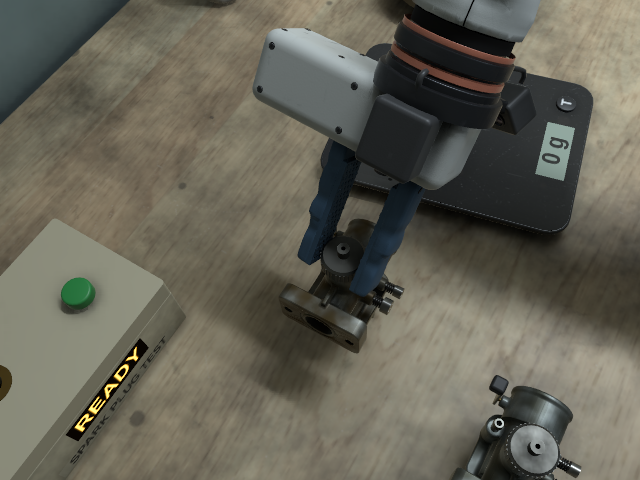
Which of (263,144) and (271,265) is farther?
(263,144)

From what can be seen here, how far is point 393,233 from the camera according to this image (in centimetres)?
35.7

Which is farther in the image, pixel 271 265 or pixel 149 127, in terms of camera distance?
pixel 149 127

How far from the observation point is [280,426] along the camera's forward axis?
0.46m

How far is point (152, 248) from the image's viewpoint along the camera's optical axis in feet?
1.76

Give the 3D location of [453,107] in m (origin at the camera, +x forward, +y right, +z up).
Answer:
(0.299, 0.065, 0.065)

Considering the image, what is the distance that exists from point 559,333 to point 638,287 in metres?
0.08

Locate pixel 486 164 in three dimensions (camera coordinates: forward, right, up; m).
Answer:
(0.537, 0.146, 0.066)

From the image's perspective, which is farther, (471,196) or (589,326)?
(471,196)

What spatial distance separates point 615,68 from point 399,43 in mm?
396

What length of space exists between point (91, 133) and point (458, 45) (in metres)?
0.43

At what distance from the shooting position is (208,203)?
0.56m

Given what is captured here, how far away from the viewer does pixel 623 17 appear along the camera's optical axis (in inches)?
25.13

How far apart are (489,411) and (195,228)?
28.7 centimetres

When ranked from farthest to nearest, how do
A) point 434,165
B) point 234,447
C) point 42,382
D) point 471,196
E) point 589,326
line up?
1. point 471,196
2. point 589,326
3. point 234,447
4. point 42,382
5. point 434,165

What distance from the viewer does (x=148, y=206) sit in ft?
1.83

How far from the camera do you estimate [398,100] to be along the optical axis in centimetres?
30.5

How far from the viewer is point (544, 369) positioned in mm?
466

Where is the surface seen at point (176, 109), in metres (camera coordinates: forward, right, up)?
(0.611, -0.143, 0.130)

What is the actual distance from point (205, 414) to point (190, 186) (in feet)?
0.69

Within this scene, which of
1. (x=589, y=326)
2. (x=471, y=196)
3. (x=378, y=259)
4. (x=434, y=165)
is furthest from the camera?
(x=471, y=196)

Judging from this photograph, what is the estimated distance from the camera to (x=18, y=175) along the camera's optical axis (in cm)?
58.2

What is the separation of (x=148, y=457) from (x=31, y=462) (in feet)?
0.27
